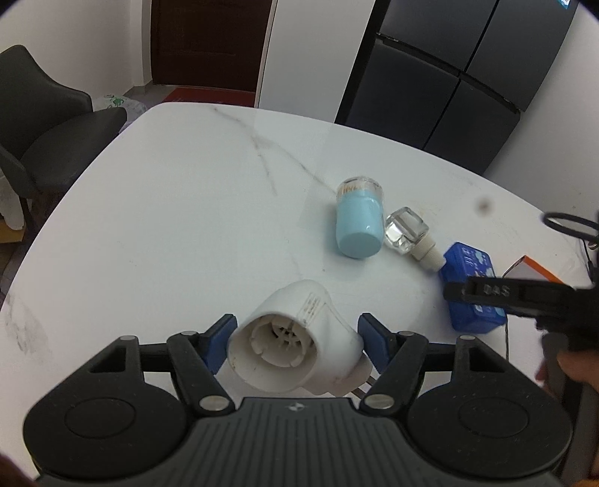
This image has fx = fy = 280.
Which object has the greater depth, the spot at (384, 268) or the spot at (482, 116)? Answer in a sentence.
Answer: Of the spot at (384, 268) and the spot at (482, 116), the more distant from the viewpoint is the spot at (482, 116).
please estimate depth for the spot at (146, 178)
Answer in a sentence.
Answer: The distance from the camera to the spot at (146, 178) is 26.4cm.
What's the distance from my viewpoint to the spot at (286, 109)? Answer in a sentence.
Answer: From the lens, the spot at (286, 109) is about 105.0cm away.
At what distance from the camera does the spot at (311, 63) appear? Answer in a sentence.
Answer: The spot at (311, 63) lies at roughly 87.5cm from the camera.
